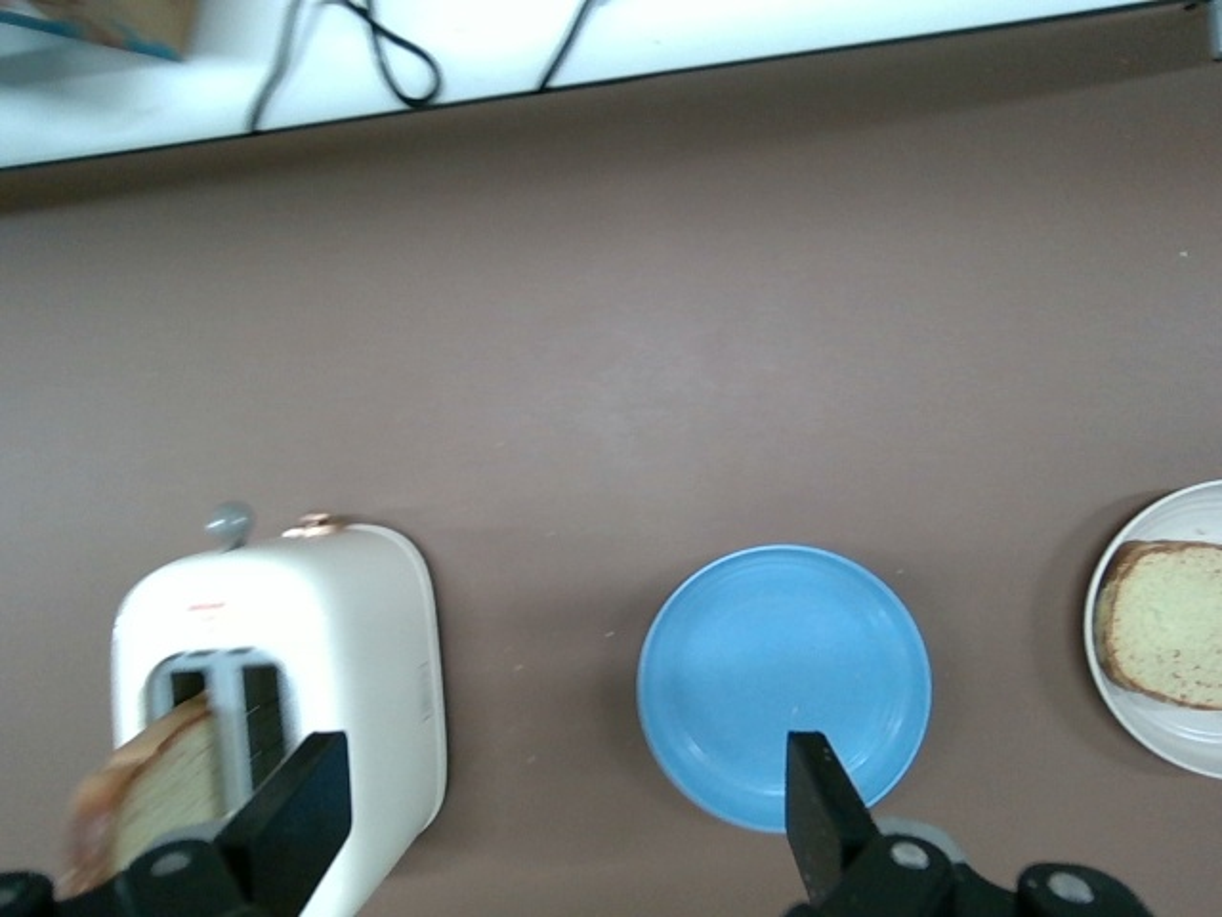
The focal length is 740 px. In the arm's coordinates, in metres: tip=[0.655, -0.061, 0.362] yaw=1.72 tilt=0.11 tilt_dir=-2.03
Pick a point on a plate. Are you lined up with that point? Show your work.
Plate: pixel (783, 639)
Going straight down, the gripper lands at: (650, 539)
Gap right in the image ≈ 0.093 m
Gap up in the image ≈ -0.070 m
Image right, in the arm's axes = (cos(yaw), sin(yaw)) = (cos(1.72), sin(1.72)) = (-0.149, 0.989)
Image up, in the arm's axes = (-sin(yaw), cos(yaw)) = (-0.989, -0.149)
Move = gap right × image right + gap up × image up = 0.093 × (-0.149, 0.989) + (-0.070) × (-0.989, -0.149) = (0.055, 0.102) m
Target = tip + move = (0.655, -0.061) + (0.055, 0.102) = (0.710, 0.041) m
Distance to move = √(0.055² + 0.102²) = 0.116 m
Lined up (within 0.02 m)? 0.116 ≥ 0.02, so no
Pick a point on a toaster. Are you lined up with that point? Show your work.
Toaster: pixel (302, 629)
Going straight down, the gripper lands at: (650, 539)
Gap right in the image ≈ -0.177 m
Gap up in the image ≈ -0.028 m
Image right, in the arm's axes = (cos(yaw), sin(yaw)) = (cos(1.72), sin(1.72)) = (-0.149, 0.989)
Image up, in the arm's axes = (-sin(yaw), cos(yaw)) = (-0.989, -0.149)
Move = gap right × image right + gap up × image up = -0.177 × (-0.149, 0.989) + (-0.028) × (-0.989, -0.149) = (0.054, -0.171) m
Target = tip + move = (0.655, -0.061) + (0.054, -0.171) = (0.709, -0.232) m
Distance to move = √(0.054² + (-0.171)²) = 0.179 m
Lined up (within 0.02 m)? 0.179 ≥ 0.02, so no
